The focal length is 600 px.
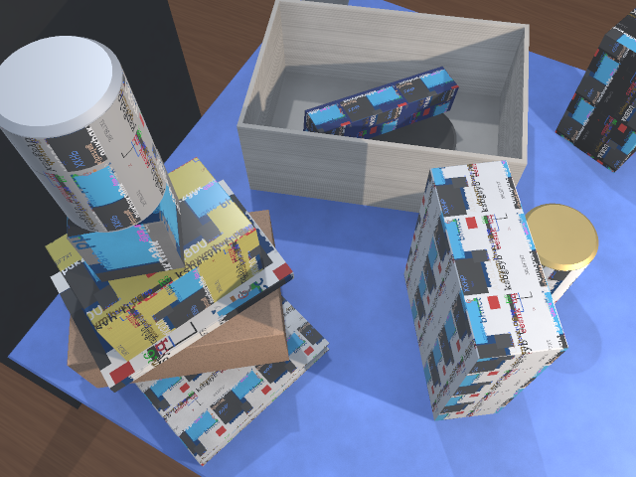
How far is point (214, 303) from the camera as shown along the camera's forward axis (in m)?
0.543

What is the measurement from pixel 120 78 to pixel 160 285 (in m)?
0.186

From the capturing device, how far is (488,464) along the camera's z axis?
1.895 ft

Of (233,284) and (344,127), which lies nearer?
(233,284)

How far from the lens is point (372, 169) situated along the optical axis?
0.655 m

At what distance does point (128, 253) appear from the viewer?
17.28 inches

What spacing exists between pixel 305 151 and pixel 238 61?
157.7 centimetres

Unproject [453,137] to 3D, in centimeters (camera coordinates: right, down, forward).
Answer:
(16.7, -12.4, 73.5)

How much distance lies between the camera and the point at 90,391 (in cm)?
62.0

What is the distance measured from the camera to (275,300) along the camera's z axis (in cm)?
55.6

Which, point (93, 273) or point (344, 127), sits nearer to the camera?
point (93, 273)

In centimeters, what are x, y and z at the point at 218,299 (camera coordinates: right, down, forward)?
(-9.0, 5.5, 54.2)

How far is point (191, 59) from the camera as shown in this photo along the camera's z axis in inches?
83.38

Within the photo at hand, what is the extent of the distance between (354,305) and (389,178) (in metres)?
0.146

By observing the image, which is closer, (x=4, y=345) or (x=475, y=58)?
(x=475, y=58)

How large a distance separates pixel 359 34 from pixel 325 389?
431mm

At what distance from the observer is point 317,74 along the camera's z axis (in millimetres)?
818
